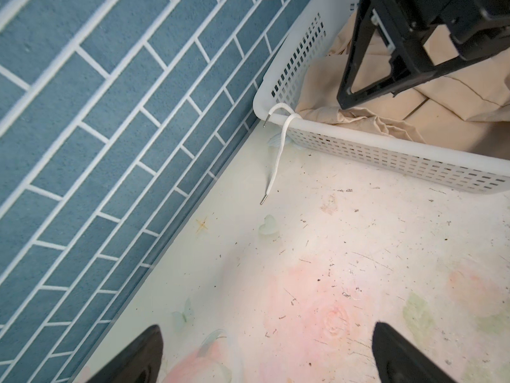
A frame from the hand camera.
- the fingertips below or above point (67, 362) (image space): above
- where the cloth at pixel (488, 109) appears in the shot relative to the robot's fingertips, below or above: above
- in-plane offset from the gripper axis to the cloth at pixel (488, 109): 11.2 inches to the right; 2.8 inches up
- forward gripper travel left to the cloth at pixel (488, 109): 9.1 inches
